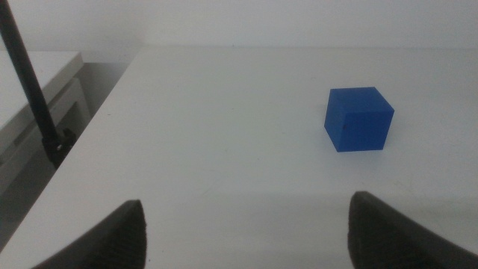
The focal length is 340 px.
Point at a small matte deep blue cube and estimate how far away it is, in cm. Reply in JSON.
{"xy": [361, 111], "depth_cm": 33.6}
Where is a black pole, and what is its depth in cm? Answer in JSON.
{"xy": [57, 145], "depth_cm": 48.0}
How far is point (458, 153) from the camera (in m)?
0.361
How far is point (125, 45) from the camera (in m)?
0.631
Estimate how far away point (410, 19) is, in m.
0.577
